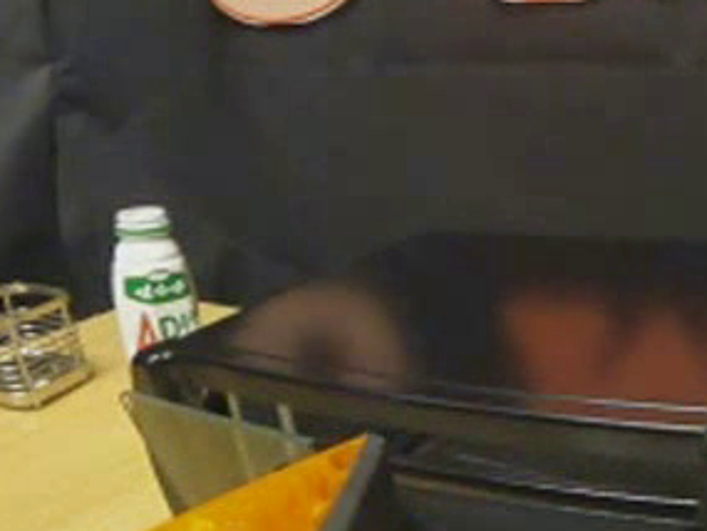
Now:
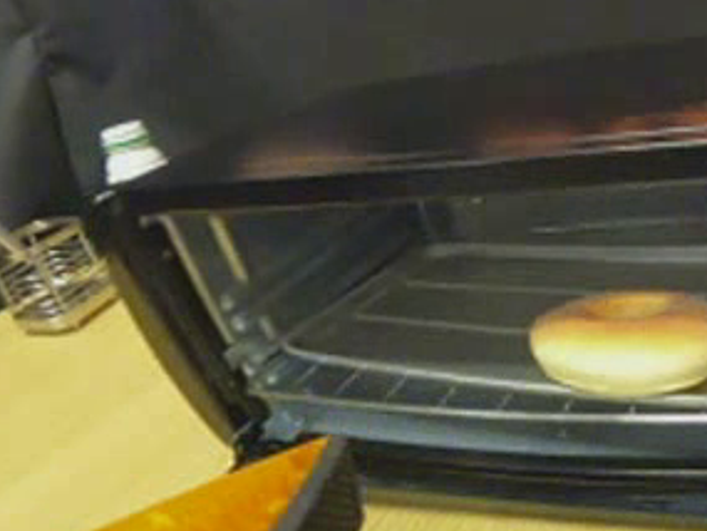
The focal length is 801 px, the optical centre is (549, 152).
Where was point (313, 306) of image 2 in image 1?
hidden
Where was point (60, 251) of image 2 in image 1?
[35, 323]
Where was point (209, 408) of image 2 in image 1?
out of view
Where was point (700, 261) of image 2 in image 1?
out of view
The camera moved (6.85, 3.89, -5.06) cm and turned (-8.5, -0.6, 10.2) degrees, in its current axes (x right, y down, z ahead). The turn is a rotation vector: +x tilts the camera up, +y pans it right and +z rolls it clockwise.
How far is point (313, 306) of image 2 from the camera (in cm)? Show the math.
In image 1: hidden, so can't triangulate
Depth by eye: about 41.6 cm
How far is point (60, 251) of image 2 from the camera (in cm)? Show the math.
In image 1: (35, 323)
Lens distortion: too large to triangulate
Depth by eye: about 69.3 cm
